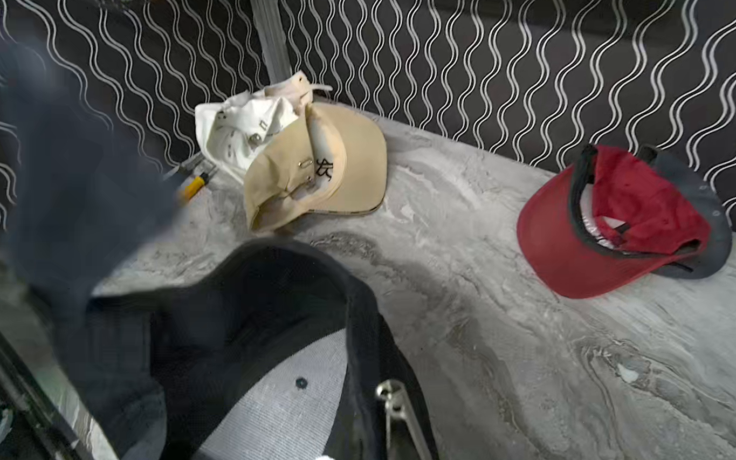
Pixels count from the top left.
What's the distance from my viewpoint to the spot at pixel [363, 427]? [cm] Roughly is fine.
Approximately 8 centimetres.
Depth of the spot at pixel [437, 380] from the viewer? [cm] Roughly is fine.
The spot at pixel [437, 380] sits about 42 centimetres away.
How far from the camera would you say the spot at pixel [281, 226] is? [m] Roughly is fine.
I'd estimate 0.61 metres.
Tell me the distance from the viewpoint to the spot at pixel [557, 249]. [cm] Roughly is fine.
Around 50 centimetres.
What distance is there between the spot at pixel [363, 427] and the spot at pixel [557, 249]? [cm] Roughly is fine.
Straight line: 49 centimetres.
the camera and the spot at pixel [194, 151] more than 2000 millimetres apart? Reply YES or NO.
NO
